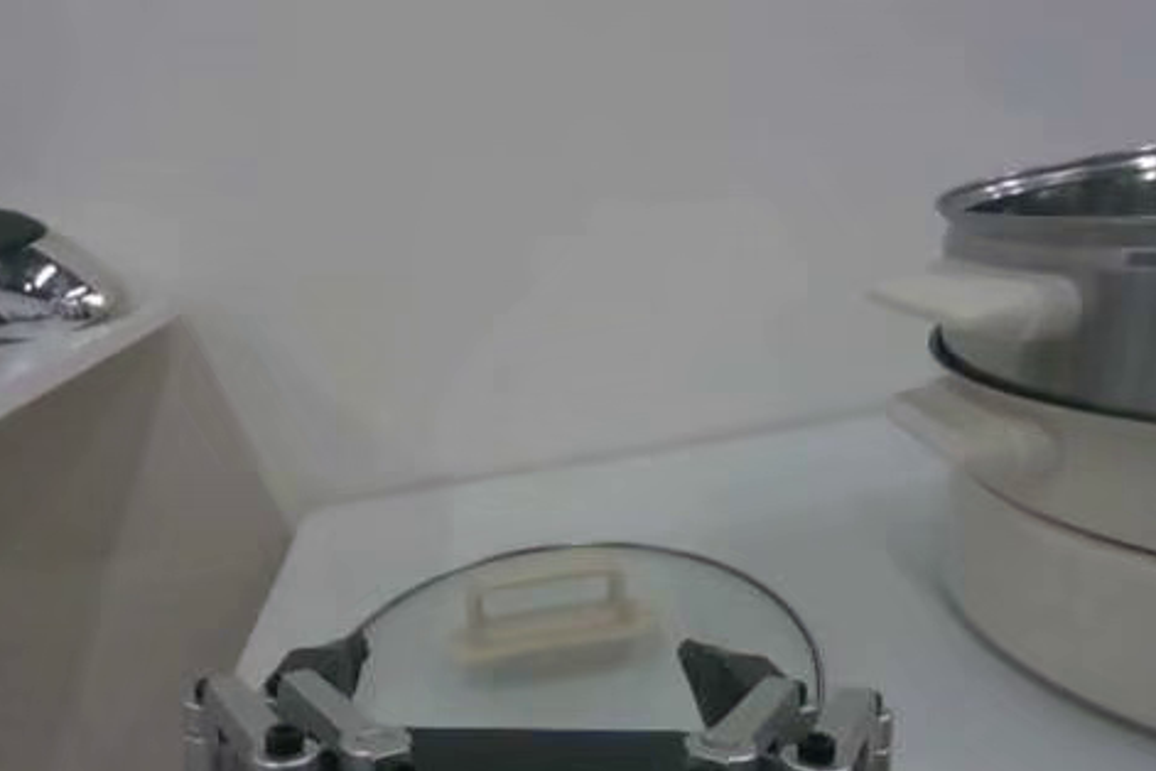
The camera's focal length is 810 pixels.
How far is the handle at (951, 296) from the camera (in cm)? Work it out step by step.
True span: about 8.0 cm
Opposite edges: (875, 287), (1077, 313)
Span in pixels = sqrt((1077 - 875)^2 + (313 - 287)^2) = 204 px
Distance from the camera = focal length * true span / span in pixels = 810 * 8.0 / 204 = 31.8 cm
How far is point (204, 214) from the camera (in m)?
0.66
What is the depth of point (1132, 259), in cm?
28.4
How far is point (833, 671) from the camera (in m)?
0.42
